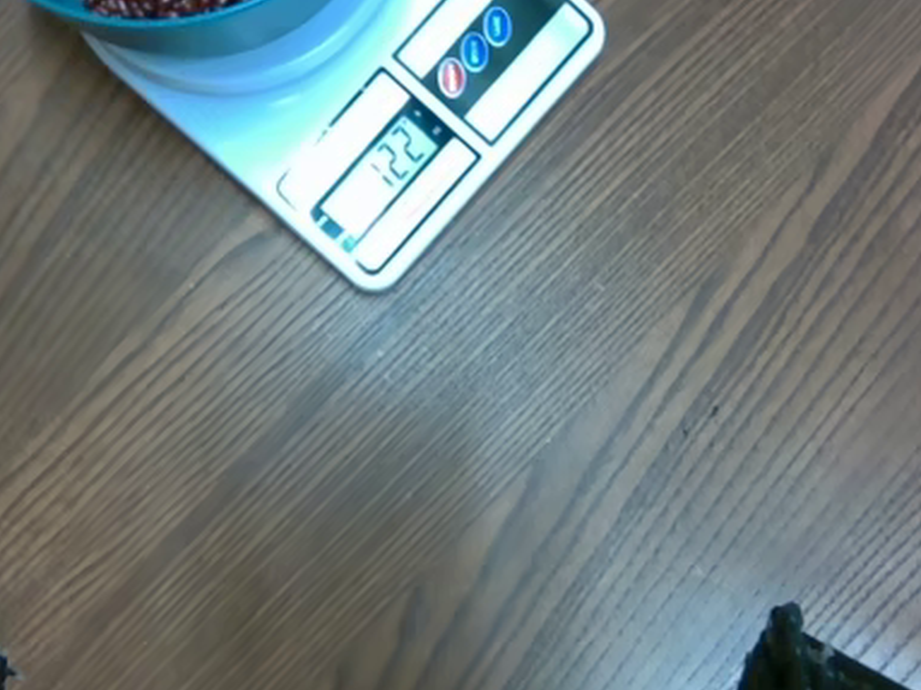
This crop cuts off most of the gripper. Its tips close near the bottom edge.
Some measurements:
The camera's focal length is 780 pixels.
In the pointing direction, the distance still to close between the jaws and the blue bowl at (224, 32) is 0.215m.
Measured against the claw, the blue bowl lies left.
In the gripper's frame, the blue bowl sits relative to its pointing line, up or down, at 0.063m up.
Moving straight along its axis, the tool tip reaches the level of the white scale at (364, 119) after 0.264m.
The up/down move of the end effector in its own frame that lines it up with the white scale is 0.029m up.
